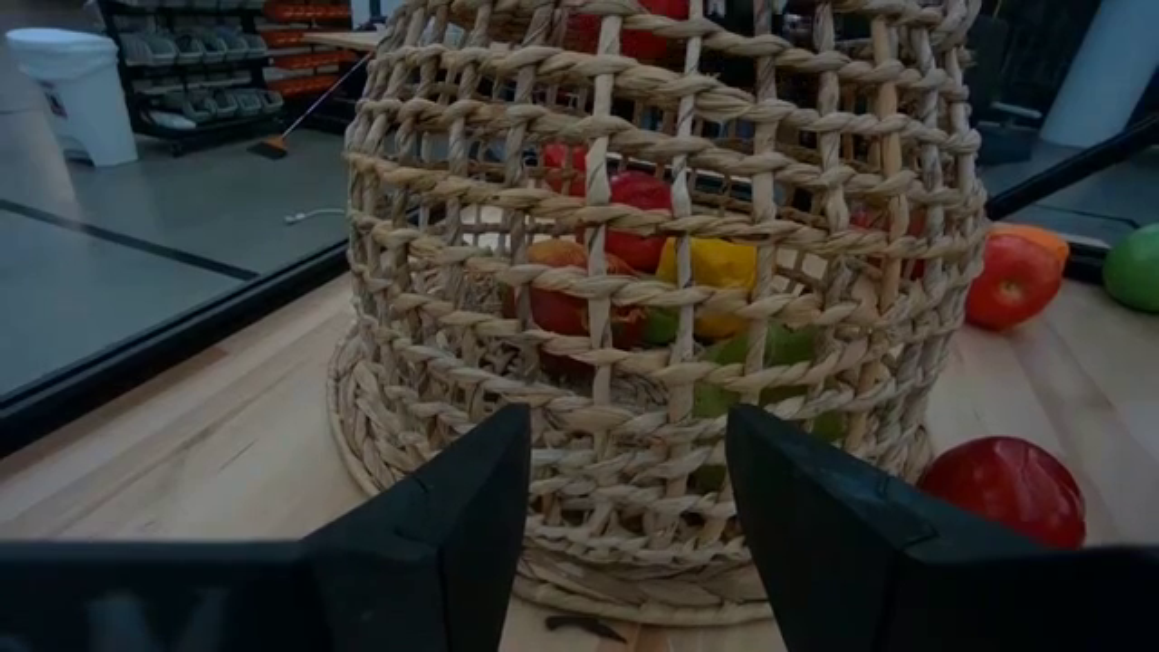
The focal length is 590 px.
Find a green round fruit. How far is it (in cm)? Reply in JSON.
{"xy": [1132, 259], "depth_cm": 56.6}
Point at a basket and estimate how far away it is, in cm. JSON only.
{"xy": [803, 138], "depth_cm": 20.5}
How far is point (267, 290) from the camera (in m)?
0.426
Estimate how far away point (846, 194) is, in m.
0.194
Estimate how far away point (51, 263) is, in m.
2.220
